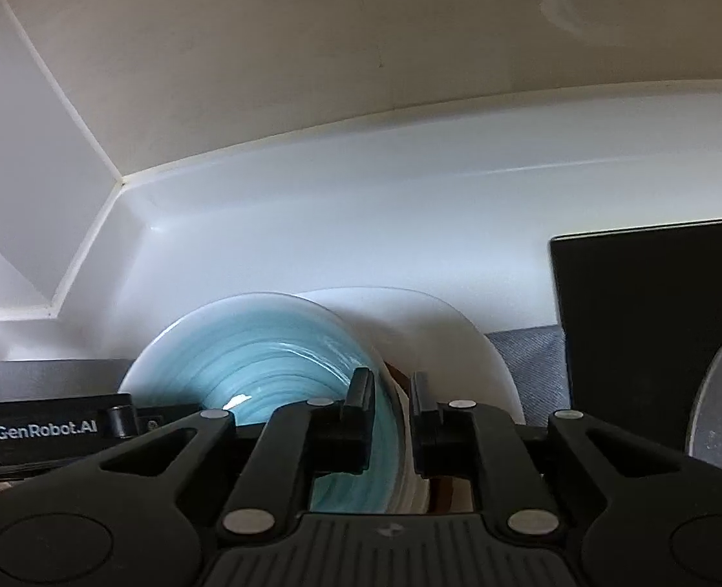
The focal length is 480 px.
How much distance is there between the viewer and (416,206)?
0.34 meters

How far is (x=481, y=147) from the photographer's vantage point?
1.062 ft

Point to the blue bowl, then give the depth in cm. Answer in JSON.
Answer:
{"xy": [262, 360], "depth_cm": 18.0}

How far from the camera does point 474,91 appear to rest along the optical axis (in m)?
0.30

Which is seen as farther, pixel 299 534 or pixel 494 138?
pixel 494 138

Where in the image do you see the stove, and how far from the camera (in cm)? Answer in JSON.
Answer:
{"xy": [688, 302], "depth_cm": 22.7}

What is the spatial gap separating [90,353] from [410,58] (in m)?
0.34

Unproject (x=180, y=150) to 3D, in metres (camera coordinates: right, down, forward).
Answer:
(-0.155, -0.120, 0.378)

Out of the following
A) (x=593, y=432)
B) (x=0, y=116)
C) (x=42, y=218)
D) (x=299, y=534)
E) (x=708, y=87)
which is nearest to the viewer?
(x=299, y=534)

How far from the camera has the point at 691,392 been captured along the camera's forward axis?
199mm

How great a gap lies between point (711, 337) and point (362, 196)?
0.26m

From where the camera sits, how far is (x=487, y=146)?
12.70 inches

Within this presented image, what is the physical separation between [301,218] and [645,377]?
0.27 metres

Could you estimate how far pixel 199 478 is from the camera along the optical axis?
71mm

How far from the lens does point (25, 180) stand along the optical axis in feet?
1.00

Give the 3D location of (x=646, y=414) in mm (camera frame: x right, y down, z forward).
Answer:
(140, 62, 203)

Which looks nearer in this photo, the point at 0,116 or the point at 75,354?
the point at 0,116

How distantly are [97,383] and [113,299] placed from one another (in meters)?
0.09

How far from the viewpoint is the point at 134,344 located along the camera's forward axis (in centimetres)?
35.0
